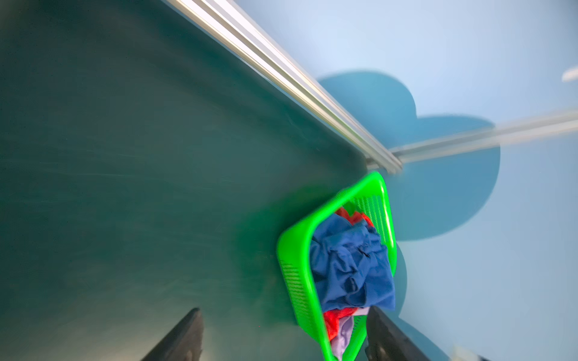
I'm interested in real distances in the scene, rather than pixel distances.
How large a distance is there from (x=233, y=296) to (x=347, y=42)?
1.320 feet

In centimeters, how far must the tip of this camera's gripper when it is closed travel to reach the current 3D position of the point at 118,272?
21.4

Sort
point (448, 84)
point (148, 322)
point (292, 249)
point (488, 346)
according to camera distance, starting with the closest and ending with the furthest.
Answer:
point (148, 322) < point (292, 249) < point (448, 84) < point (488, 346)

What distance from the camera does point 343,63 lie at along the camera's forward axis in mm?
352

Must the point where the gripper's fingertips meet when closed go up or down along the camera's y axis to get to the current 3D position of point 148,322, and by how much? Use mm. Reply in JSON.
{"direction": "down", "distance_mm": 93}

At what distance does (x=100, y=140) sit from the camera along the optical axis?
207mm

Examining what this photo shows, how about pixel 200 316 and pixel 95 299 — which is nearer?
pixel 200 316

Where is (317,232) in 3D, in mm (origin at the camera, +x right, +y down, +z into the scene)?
(57, 84, 376)

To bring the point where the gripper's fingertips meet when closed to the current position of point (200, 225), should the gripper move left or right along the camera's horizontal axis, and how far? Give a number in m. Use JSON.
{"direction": "left", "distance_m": 0.116}

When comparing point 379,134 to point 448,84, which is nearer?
point 448,84

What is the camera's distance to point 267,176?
1.187 ft

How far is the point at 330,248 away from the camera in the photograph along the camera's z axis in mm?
359

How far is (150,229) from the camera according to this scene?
0.233 meters

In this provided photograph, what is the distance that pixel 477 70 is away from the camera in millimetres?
345

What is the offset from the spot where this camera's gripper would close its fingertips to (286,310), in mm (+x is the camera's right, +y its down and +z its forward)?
(0, 167, 281)

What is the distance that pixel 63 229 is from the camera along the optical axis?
0.186 meters

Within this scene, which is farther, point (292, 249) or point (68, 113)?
point (292, 249)

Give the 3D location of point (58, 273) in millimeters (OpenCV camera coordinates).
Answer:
(-206, 75, 182)

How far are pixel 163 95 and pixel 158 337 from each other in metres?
0.269

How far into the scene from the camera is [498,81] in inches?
14.24

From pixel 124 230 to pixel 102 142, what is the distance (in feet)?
0.292

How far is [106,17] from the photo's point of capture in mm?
216

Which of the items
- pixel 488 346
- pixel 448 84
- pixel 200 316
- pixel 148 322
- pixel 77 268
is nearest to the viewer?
pixel 200 316

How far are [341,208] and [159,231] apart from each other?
36.3 centimetres

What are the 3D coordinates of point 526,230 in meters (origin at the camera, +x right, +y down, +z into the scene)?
(0.529, 0.093, 0.445)

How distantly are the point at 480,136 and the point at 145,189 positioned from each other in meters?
0.713

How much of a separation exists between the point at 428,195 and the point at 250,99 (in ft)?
1.815
